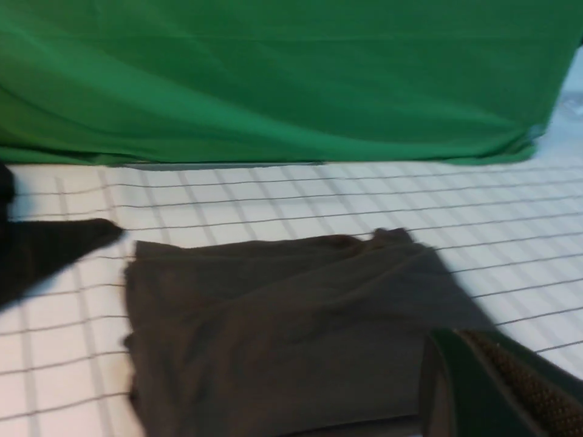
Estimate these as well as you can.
* **the tablecloth at (537, 242)–the spot at pixel (405, 19) distance:** 0.332m
* **camera proximity the shirt at (282, 334) vs the spot at pixel (562, 402):** the spot at pixel (562, 402)
* **measured depth of the tablecloth at (537, 242):** 0.733m
* **camera range to the spot at pixel (405, 19):** 0.688m
* **direct distance the spot at pixel (529, 313)–the shirt at (282, 334):** 0.309m
* **depth of the spot at pixel (361, 172):** 0.788m
